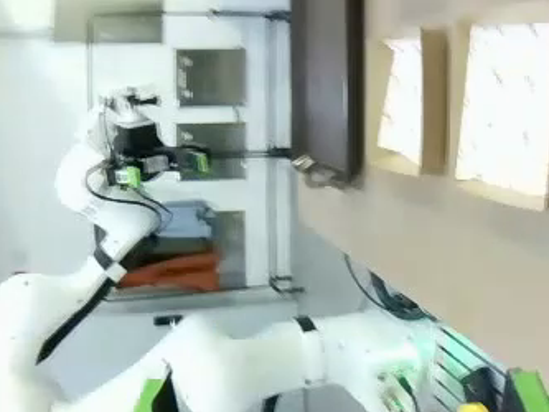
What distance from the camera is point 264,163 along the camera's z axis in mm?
4305

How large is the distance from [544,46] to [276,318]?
13.623ft

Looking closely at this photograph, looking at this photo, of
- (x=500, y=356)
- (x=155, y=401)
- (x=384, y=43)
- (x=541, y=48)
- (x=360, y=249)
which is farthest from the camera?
(x=360, y=249)

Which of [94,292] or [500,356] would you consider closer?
[500,356]

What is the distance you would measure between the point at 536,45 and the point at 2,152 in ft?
13.75

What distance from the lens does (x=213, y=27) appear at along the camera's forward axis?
4160 mm

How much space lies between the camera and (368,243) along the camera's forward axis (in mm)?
765

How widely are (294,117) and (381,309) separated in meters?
0.36

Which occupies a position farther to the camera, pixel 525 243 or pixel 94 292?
pixel 94 292

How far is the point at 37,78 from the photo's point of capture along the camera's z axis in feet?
13.06

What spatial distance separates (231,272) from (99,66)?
175.9cm

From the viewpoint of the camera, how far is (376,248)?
74.0 cm

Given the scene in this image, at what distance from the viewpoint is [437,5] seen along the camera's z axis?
550mm

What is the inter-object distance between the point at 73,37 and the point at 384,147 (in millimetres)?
3837

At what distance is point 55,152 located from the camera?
4048 mm

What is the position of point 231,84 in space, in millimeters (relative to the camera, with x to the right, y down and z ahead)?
(-314, -866, 4227)

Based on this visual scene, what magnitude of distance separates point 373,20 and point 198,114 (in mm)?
3581

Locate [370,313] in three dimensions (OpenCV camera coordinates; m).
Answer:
(0.158, 0.180, 0.979)

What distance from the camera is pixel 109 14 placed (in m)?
4.02

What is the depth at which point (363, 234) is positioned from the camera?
781 millimetres

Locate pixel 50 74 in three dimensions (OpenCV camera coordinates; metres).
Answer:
(-1.602, -0.927, 3.996)

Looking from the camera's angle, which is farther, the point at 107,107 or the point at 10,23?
the point at 10,23

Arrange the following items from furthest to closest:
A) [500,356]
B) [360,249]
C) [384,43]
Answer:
[360,249] → [384,43] → [500,356]
